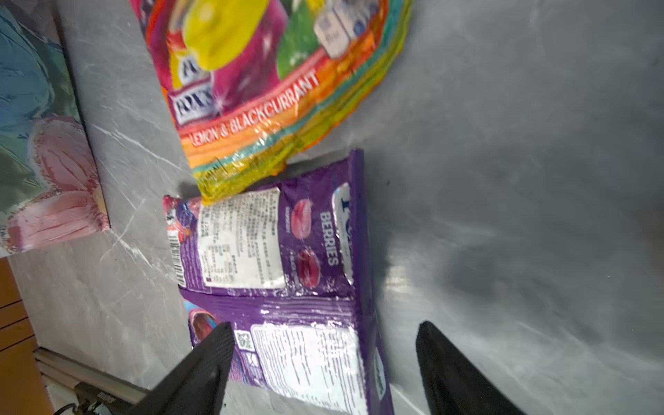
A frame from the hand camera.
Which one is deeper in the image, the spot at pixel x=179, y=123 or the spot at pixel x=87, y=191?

The spot at pixel x=87, y=191.

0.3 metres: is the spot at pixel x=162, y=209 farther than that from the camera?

no

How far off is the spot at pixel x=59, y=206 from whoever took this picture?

The spot at pixel x=59, y=206 sits about 0.199 metres away.

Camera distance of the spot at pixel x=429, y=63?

About 0.099 metres from the camera.

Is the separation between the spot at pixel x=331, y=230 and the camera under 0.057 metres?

no

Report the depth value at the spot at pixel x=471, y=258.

The camera is 0.106 metres from the spot at pixel x=471, y=258.

